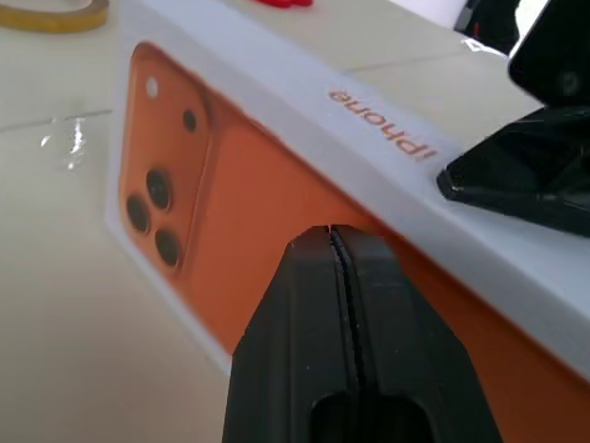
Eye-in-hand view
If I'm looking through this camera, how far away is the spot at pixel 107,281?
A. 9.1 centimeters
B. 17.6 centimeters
B
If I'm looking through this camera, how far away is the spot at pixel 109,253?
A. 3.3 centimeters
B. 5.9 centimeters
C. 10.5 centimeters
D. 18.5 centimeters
D
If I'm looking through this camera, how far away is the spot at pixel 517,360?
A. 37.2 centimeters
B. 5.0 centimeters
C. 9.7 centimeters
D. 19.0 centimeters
C
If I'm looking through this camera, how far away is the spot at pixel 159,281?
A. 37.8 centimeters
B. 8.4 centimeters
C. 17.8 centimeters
C
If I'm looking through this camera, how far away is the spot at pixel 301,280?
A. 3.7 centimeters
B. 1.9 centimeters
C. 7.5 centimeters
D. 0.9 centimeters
C
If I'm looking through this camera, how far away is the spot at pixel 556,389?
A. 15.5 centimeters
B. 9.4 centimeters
B
